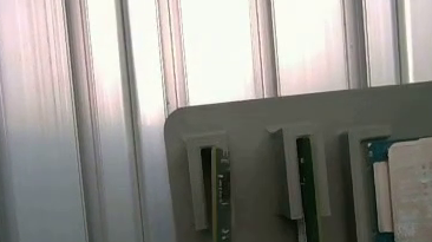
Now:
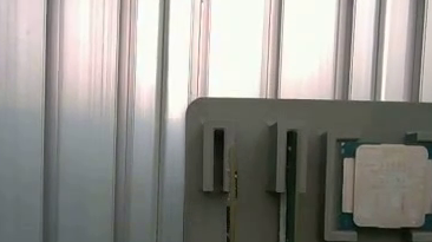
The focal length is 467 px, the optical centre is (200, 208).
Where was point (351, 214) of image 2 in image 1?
[390, 233]
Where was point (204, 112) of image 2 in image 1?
[186, 126]
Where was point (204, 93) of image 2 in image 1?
[185, 100]
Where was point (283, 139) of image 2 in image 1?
[293, 150]
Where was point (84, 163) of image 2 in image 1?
[45, 207]
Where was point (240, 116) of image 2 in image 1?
[232, 124]
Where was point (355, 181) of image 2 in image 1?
[392, 191]
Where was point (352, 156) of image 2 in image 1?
[383, 159]
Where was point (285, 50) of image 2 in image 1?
[279, 33]
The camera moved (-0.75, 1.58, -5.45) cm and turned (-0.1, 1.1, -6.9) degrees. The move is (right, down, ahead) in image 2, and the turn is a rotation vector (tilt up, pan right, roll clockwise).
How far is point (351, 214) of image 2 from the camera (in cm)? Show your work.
Match in image 1: (390, 233)
Lens distortion: small
With the camera's turn undone = (390, 233) rotated by (0.1, -1.1, 6.9) degrees = (375, 254)
Parallax in y = 254 - 214 = 40 px
Pixels from centre = 254 - 208 = 46 px
Depth = (focal length * move down - pixels from centre * move ahead) / parallax = (467 * 1.58 - 46 * (-5.45)) / 40 = (737.86 - (-250.7)) / 40 = 988.56 / 40 = 24.7 cm
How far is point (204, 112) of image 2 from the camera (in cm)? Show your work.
Match in image 1: (186, 126)
Lens distortion: small
With the camera's turn undone = (186, 126) rotated by (0.1, -1.1, 6.9) degrees = (187, 123)
Parallax in x = 187 - 204 = -17 px
Pixels from centre = 187 - 200 = -13 px
Depth = (focal length * move right - pixels from centre * move ahead) / parallax = (467 * (-0.75) - (-13) * (-5.45)) / (-17) = (-350.25 - 70.85) / (-17) = -421.1 / (-17) = 24.8 cm
